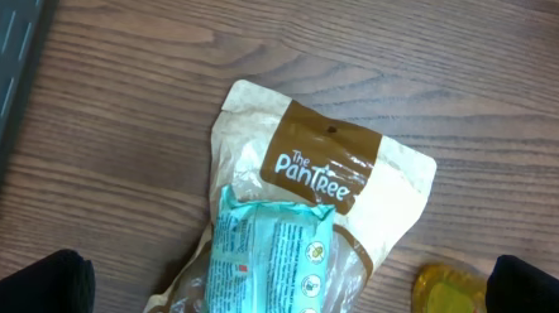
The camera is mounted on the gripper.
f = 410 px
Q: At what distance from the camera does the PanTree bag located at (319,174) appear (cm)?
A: 27 cm
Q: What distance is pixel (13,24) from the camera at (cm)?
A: 23 cm
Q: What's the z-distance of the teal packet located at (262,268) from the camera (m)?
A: 0.25 m
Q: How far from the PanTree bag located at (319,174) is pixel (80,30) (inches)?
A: 8 in
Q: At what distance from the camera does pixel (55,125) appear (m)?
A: 0.30 m
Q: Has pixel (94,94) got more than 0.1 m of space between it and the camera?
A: yes
